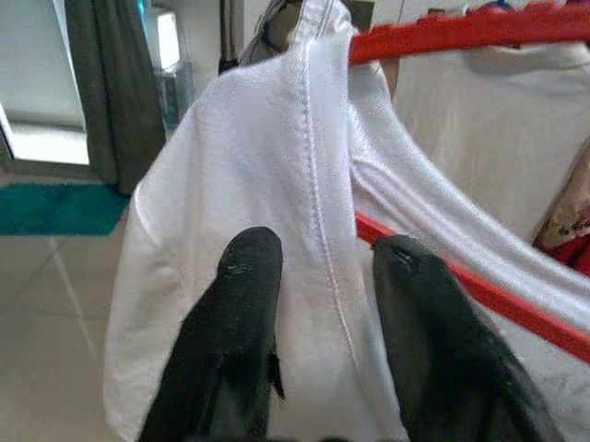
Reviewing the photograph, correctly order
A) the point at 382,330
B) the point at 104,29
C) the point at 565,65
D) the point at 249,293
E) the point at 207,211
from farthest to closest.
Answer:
the point at 104,29 → the point at 565,65 → the point at 207,211 → the point at 382,330 → the point at 249,293

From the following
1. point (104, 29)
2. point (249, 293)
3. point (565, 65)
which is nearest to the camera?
point (249, 293)

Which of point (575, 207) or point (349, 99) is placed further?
point (575, 207)

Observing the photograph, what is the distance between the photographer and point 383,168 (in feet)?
0.36

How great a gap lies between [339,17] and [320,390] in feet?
1.52

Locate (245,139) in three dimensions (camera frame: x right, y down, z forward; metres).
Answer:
(-0.017, -0.025, 0.115)

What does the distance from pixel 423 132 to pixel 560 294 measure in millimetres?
564

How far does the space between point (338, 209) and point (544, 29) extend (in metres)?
0.06

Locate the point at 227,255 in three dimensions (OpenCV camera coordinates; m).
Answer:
(-0.017, 0.008, 0.087)

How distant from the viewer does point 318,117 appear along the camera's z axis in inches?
4.01

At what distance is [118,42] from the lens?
45.95 inches

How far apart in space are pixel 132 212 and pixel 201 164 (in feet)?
0.15

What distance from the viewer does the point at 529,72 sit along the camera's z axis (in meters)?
0.49

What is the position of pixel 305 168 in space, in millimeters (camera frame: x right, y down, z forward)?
(2, -15, 105)

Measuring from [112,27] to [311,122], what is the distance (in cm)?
131.7

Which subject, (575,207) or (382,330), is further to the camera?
(575,207)

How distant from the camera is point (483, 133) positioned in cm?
56.4

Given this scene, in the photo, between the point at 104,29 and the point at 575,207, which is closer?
the point at 575,207

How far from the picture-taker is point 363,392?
4.18 inches

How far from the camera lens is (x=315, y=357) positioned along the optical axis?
0.11 metres

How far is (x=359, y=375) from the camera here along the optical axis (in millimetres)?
105

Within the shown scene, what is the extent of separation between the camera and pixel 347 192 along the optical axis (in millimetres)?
105

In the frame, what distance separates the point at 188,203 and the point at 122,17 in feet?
4.20
